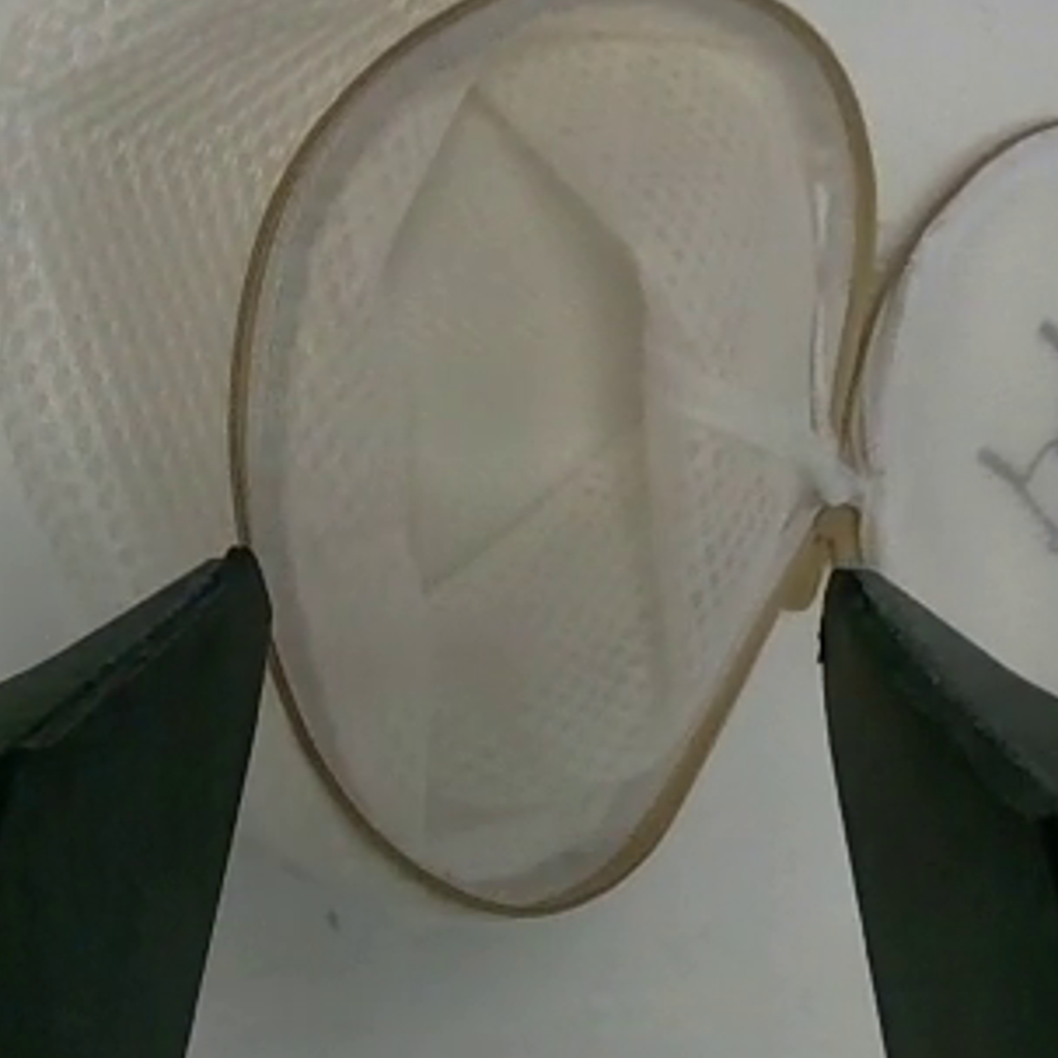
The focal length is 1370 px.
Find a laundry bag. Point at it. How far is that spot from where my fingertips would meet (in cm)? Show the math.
Where the fingertips would meet: at (541, 591), depth ~ 14.9 cm
Laundry bag: at (434, 260), depth ~ 27.0 cm
Ahead = object depth - fingertip depth = 27.0 - 14.9 = 12.1 cm
Right of the fingertips ~ -2.6 cm
Down from the fingertips ~ -5.1 cm
Straight-line distance = sqrt(ahead**2 + right**2 + down**2) = sqrt(12.1**2 + (-2.6)**2 + (-5.1)**2) = 13.4 cm
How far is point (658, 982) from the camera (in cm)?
30.1
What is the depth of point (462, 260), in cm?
27.2
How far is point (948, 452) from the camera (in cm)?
33.2
